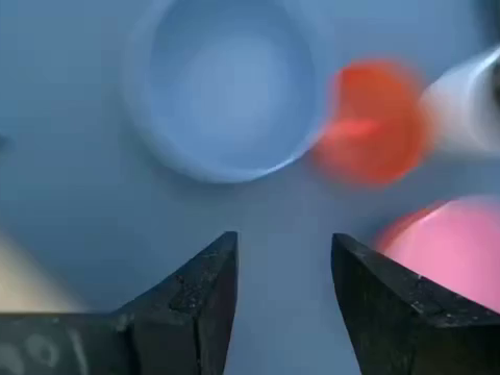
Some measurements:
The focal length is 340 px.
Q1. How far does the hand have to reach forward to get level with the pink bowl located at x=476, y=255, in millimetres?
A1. 170

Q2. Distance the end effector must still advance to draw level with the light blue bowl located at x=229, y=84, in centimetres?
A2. 23.1

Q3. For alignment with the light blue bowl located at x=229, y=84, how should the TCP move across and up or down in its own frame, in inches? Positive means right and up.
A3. (-1.2, 1.4)

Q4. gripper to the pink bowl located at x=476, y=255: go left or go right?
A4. right

